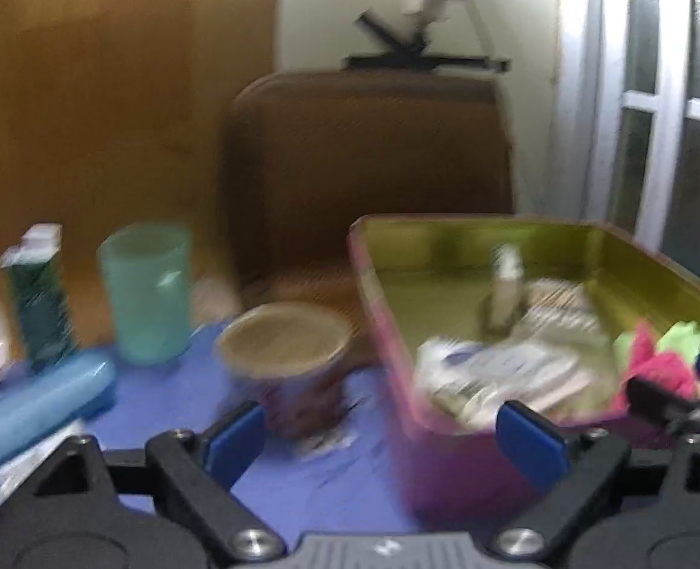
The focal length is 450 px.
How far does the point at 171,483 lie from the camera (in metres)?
0.075

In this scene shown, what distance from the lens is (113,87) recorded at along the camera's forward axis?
36.2cm

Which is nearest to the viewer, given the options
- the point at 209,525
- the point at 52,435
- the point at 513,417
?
the point at 209,525

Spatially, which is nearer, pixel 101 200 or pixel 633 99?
pixel 101 200

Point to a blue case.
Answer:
[36,413]

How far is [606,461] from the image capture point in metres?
0.077

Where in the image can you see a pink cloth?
(656, 359)

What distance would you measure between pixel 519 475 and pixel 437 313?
0.756 ft

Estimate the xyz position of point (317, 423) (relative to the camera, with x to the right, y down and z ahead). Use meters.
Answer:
(-0.021, 0.087, 0.276)

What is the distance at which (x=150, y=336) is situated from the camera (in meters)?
0.346

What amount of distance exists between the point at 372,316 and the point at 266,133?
235mm

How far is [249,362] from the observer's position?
0.871 feet

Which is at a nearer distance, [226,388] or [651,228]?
[226,388]

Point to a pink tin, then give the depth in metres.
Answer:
(454,467), 0.190 metres

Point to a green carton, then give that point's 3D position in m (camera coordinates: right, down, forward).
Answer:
(42, 299), at (-0.237, 0.009, 0.286)

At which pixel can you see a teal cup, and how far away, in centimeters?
(147, 293), 33.2 centimeters

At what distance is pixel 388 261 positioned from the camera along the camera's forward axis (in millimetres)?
478

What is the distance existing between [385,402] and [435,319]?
0.144 meters

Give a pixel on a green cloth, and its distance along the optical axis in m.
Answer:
(684, 336), 0.325 m

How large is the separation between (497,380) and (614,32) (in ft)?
1.844

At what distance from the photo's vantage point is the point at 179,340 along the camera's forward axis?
1.175ft

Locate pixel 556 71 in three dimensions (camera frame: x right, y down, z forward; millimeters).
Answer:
(301, -323, 567)

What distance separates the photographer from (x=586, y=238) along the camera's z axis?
484 millimetres
